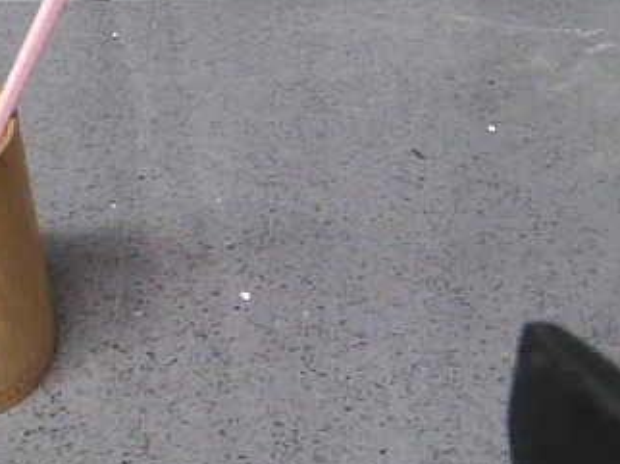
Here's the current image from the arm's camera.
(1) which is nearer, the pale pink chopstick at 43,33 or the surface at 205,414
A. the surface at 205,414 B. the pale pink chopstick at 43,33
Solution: B
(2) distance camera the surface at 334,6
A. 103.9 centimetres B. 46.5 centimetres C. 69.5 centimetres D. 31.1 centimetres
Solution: C
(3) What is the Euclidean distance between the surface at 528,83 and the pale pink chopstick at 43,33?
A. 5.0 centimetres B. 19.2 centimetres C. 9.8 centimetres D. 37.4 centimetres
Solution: D
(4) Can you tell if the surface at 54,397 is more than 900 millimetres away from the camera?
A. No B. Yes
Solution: A
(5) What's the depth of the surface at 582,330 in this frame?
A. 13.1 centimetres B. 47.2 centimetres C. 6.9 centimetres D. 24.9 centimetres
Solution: B
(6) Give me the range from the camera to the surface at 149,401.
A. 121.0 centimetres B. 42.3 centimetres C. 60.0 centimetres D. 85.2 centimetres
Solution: B
